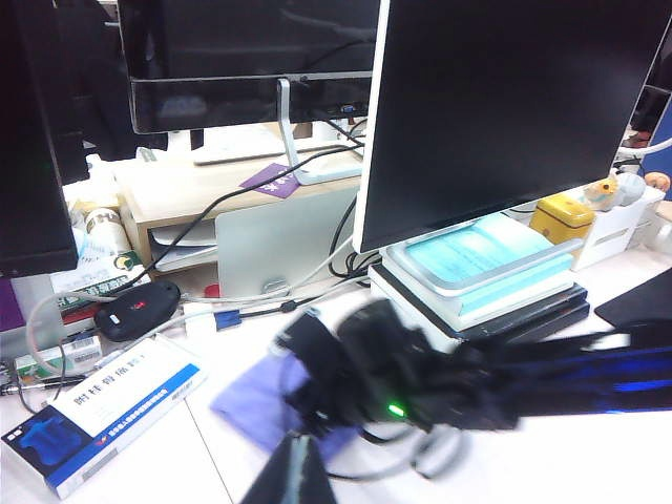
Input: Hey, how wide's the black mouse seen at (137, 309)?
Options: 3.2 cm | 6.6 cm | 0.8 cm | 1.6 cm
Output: 6.6 cm
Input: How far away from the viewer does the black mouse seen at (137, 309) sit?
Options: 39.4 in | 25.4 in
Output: 25.4 in
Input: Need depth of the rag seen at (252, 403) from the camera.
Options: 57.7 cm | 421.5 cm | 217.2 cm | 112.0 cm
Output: 57.7 cm
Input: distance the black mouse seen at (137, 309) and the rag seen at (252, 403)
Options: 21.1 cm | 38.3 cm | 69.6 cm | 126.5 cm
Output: 21.1 cm
